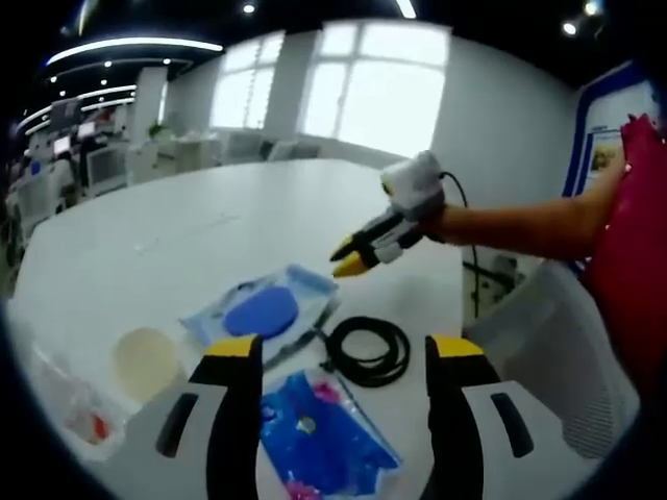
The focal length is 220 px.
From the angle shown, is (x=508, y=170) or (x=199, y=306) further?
(x=508, y=170)

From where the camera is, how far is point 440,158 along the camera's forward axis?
1998 millimetres

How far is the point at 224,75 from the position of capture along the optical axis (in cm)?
279.8

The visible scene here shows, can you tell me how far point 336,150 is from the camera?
2.53 m

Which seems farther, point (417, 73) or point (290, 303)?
point (417, 73)

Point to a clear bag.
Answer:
(65, 408)

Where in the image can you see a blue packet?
(318, 438)

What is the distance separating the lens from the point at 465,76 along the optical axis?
151.7cm

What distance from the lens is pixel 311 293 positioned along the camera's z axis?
0.32m

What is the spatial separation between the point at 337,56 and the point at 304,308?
9.868 ft

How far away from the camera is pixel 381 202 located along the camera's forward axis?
0.92 m

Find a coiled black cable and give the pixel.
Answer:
(367, 349)

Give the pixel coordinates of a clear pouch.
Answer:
(263, 314)

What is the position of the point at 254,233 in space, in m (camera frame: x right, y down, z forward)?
(-0.197, -0.025, 0.469)

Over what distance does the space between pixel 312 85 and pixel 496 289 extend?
10.779 feet

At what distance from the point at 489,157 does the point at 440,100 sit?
770 millimetres

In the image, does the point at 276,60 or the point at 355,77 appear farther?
the point at 276,60

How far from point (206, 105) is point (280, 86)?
6.837ft

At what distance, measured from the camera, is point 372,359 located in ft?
0.77

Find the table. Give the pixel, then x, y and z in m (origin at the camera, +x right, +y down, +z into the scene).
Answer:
(208, 208), at (-0.376, -0.102, 0.536)

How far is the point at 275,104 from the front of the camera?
8.568ft

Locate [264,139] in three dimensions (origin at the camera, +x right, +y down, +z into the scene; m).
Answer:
(-0.951, -1.285, 2.347)
